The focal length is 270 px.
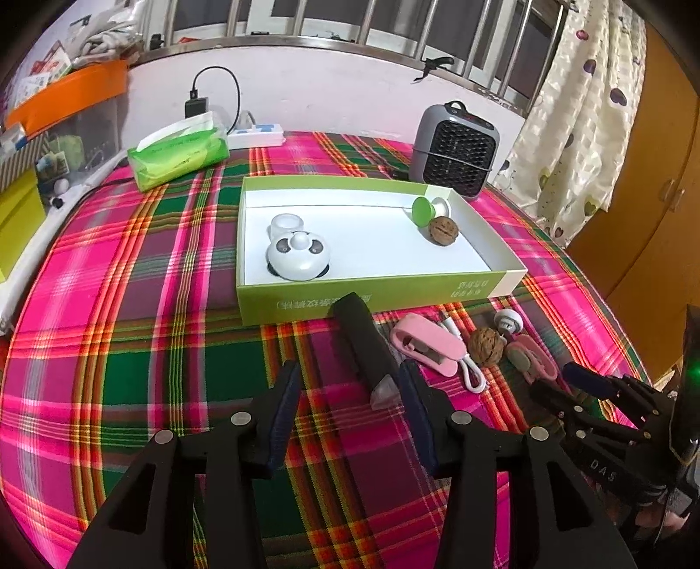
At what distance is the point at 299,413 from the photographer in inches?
5.25

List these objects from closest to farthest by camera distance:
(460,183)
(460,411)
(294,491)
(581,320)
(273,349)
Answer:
(460,411) < (294,491) < (273,349) < (581,320) < (460,183)

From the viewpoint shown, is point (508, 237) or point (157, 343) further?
point (508, 237)

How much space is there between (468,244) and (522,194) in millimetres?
617

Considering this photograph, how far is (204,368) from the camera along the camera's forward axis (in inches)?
5.40

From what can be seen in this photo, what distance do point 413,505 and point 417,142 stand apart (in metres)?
0.376

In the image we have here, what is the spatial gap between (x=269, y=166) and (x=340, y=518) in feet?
1.237

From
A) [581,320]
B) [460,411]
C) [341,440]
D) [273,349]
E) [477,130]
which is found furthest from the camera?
[477,130]

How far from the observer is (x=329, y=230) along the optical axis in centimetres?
24.3

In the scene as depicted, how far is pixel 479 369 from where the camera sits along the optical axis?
0.173 m

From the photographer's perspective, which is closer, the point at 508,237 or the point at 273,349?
the point at 273,349

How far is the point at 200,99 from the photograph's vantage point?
29.6 cm

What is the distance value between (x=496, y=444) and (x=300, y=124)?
622 millimetres

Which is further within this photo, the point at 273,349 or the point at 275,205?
the point at 275,205

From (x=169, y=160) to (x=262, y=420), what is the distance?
0.343m

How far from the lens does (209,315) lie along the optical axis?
0.528ft

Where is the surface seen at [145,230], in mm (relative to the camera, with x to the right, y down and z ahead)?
(-200, -66, 202)

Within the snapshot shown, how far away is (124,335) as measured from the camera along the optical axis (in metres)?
0.134

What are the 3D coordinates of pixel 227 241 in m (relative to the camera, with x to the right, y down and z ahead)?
(-0.105, -0.048, 0.211)

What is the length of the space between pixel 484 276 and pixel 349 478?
0.170m

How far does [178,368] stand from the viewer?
132 millimetres

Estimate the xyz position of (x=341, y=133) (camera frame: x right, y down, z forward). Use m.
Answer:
(-0.018, -0.375, 0.533)

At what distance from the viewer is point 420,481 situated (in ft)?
0.383
